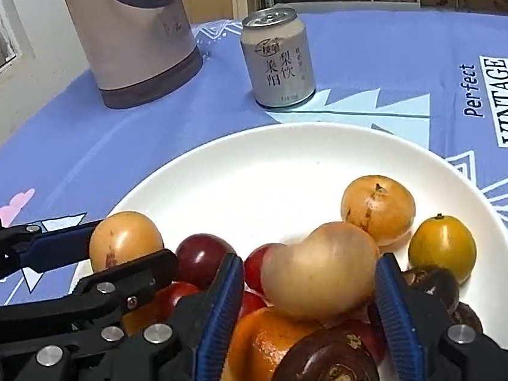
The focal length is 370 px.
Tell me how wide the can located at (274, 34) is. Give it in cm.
6.2 cm
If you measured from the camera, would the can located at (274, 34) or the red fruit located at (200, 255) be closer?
the red fruit
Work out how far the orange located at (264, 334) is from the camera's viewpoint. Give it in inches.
5.6 in
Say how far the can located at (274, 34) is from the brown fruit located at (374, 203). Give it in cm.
19.9 cm
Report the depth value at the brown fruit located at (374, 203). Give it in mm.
197 mm
